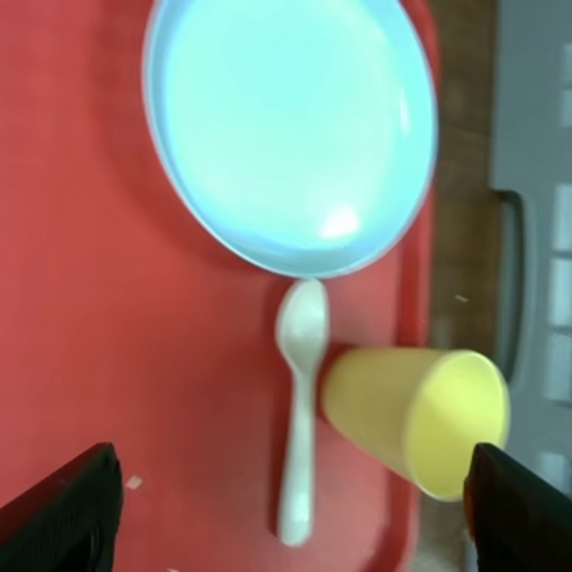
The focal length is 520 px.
Is the red tray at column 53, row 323 located at the right of the gripper, in this picture?
Answer:
No
How much reach is still needed along the approach axis to get level with the spoon? Roughly is fine.
Answer:
Approximately 19 centimetres
How far am I from the light blue bowl at column 289, row 97, measured at the fingertips? Roughly is fine.
Answer:
Approximately 24 centimetres
What's the along-axis gap between the gripper tips and the red tray? Roughly is fine.
Answer:
Approximately 13 centimetres
